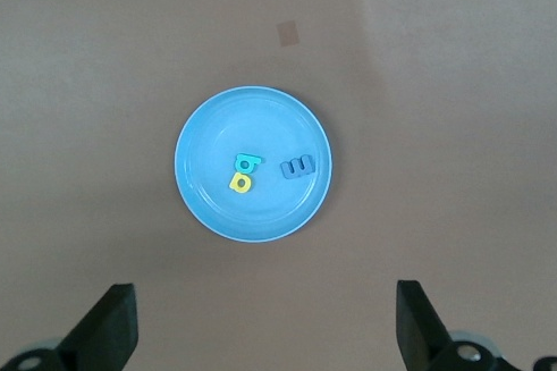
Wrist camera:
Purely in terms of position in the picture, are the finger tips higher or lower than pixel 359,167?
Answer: Lower.
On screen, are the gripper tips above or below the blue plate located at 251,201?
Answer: Below.
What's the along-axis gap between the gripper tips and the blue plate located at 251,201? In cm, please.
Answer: 40.4 centimetres.
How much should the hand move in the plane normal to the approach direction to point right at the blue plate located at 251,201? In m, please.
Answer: Left: 0.049 metres; down: 0.074 metres.
